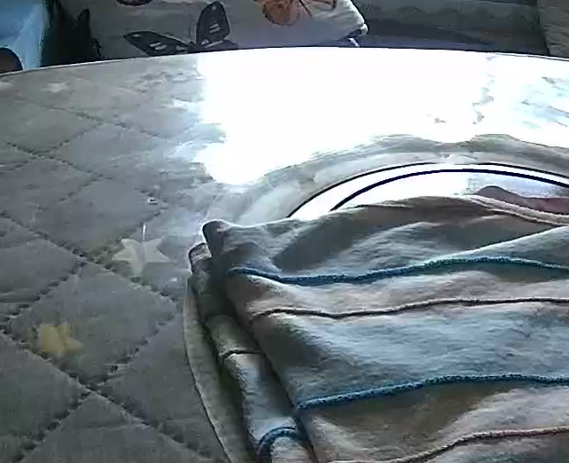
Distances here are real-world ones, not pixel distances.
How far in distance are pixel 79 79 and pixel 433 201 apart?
0.31 m

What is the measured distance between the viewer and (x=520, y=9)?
1.86 metres

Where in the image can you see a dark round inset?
(456,186)

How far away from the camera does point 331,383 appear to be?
0.20 metres

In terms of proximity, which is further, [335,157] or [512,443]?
[335,157]

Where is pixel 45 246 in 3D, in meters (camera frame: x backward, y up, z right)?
(-0.287, -0.004, -0.109)

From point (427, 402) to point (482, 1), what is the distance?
1899 mm

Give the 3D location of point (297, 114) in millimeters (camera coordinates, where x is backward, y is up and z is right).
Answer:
(-417, 75, 8)

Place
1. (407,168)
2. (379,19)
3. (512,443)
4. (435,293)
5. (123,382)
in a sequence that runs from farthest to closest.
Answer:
(379,19), (407,168), (435,293), (123,382), (512,443)

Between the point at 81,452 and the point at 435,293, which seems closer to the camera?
the point at 81,452

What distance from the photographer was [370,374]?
0.20 metres

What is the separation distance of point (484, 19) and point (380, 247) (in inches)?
71.12

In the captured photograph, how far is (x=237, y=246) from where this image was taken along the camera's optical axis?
25.6 cm

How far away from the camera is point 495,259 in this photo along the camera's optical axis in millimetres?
267

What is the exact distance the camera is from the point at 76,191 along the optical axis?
33.0 centimetres

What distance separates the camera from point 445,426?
0.628 ft

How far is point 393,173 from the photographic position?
1.171ft

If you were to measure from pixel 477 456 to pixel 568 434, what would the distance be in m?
0.04
